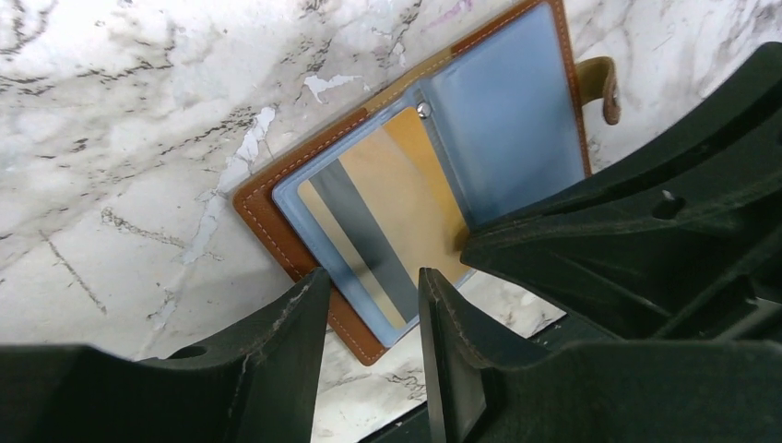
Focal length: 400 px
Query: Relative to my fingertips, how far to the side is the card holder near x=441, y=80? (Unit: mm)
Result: The lateral offset of the card holder near x=441, y=80 from the gripper fingertips is 26 millimetres to the right.
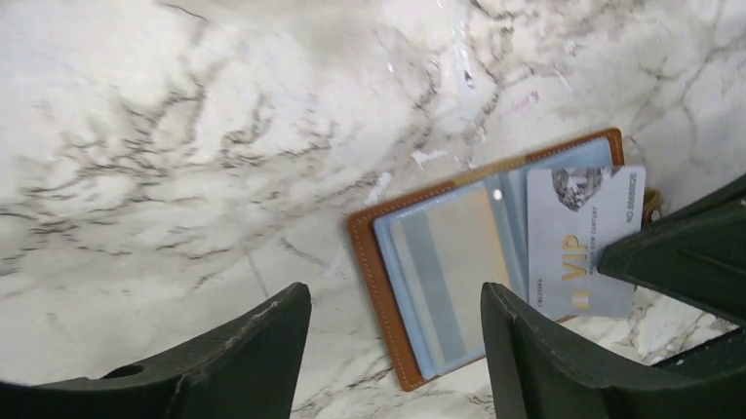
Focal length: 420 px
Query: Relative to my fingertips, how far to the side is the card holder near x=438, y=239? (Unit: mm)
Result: The lateral offset of the card holder near x=438, y=239 from the gripper fingertips is 18 millimetres to the right.
